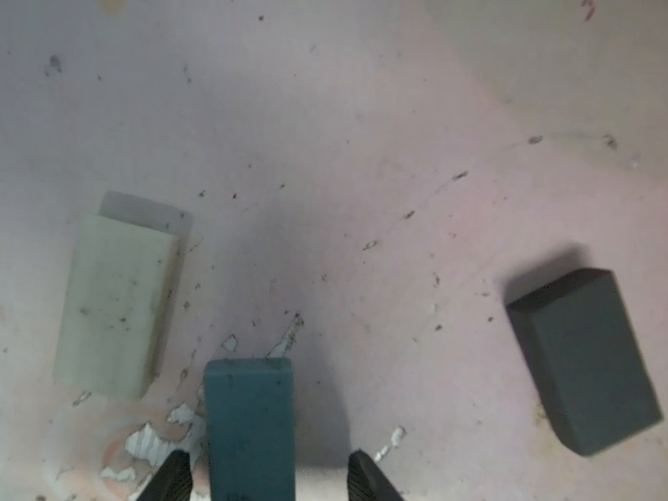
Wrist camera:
What's the z-distance of the spot at pixel (576, 322) from the camera? Tell me briefly.
=> Around 0.104 m.
Tell me which of the spot at pixel (652, 117) and the spot at pixel (57, 249) is more distant from the lens. Answer in a sentence.
=> The spot at pixel (652, 117) is further.
Estimate the distance from the camera to the spot at pixel (11, 8). Answer in a sentence.
=> The spot at pixel (11, 8) sits about 0.075 m away.
Are the camera and the spot at pixel (419, 376) separated by more than 0.2 m?
=> Nope
Need depth of the spot at pixel (62, 474) from the camera. Tell me briefly.
=> Around 0.086 m.
